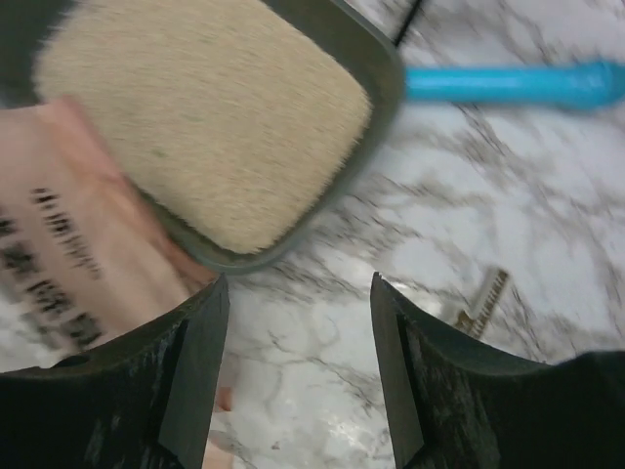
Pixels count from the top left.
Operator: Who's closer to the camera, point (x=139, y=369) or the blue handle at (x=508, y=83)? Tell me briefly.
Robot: Point (x=139, y=369) is nearer the lens.
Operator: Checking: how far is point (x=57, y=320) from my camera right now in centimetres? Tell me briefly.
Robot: Close to 21.8 cm.
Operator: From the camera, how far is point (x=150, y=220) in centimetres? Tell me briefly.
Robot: Somewhere near 28.7 cm.
